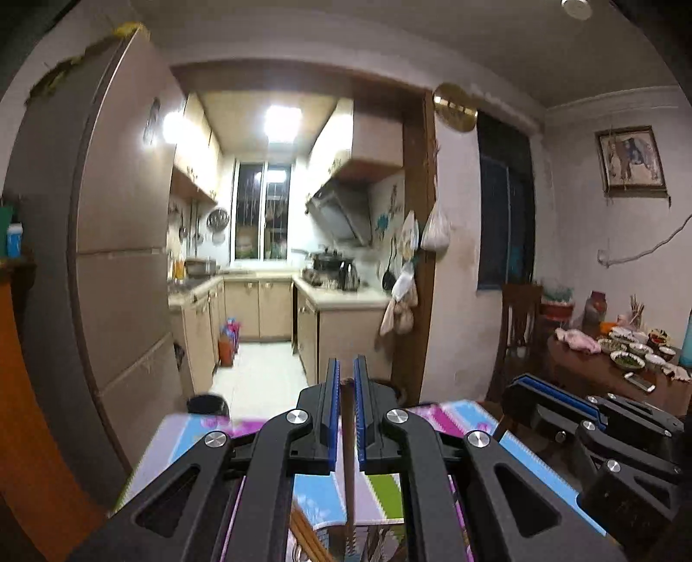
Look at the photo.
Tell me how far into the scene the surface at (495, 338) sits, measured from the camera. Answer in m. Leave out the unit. 1.68
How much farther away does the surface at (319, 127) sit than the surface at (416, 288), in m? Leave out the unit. 0.81
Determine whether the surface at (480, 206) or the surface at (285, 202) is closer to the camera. surface at (480, 206)
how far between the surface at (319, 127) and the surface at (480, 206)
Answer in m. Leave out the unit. 1.79
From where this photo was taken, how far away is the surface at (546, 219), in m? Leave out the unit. 1.73
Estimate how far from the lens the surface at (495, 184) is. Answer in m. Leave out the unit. 1.56
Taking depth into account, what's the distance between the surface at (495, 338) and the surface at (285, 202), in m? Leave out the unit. 2.91
